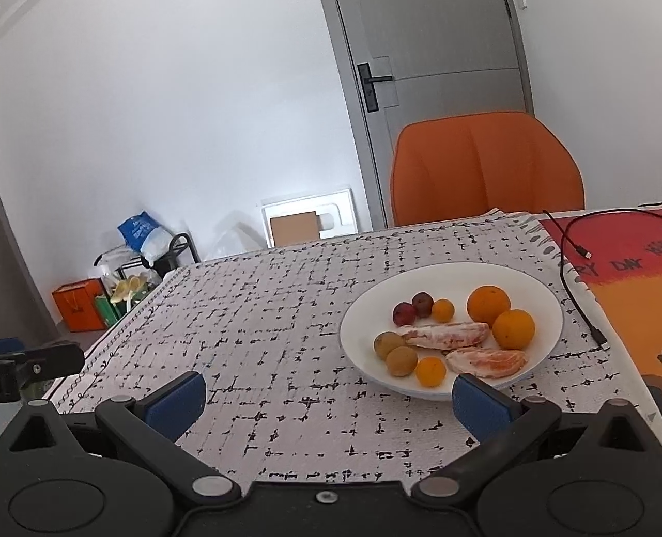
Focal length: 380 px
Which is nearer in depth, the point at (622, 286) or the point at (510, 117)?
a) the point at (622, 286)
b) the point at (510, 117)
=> a
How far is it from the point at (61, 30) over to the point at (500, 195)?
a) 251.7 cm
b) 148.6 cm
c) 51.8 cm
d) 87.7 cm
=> a
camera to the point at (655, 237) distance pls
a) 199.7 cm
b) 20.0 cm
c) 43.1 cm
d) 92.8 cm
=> c
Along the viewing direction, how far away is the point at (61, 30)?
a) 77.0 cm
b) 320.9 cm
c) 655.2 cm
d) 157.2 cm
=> d
